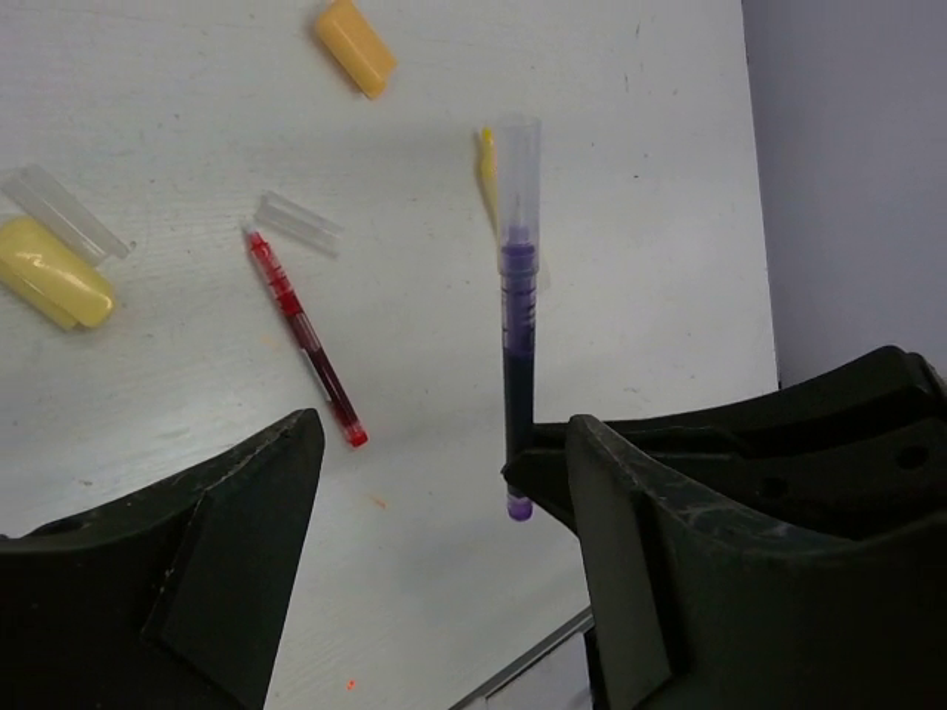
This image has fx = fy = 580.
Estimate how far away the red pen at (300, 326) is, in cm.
28.1
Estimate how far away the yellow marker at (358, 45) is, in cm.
28.4
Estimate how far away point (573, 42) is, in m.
0.390
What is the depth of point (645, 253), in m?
0.447
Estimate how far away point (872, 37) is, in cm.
50.1
